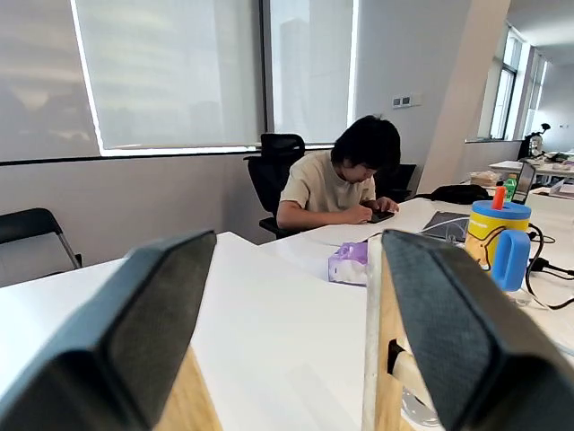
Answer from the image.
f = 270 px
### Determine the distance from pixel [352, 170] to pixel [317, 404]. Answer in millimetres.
About 761 mm.

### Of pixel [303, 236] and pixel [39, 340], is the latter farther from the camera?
no

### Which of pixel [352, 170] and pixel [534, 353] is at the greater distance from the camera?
pixel [352, 170]

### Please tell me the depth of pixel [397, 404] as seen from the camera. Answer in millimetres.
Approximately 153 mm.

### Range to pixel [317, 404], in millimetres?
293 mm or so.

